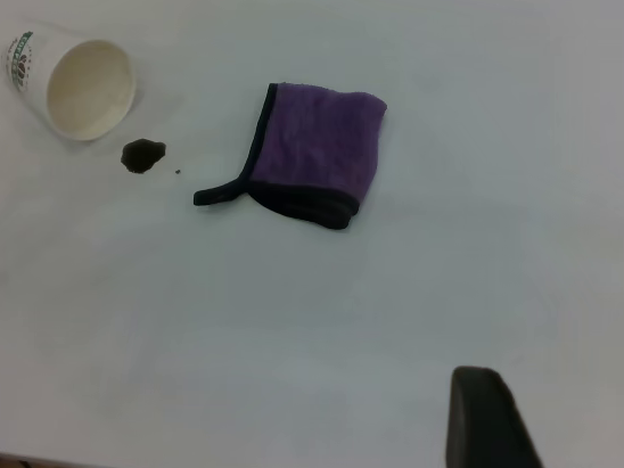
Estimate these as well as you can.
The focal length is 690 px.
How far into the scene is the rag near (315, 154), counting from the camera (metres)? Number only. 0.578
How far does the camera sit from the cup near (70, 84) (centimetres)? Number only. 59.7
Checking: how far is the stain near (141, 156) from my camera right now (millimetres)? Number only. 609
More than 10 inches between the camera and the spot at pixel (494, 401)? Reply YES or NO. NO
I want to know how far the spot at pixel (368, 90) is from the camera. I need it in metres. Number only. 0.633
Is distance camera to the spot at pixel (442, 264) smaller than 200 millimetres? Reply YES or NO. NO
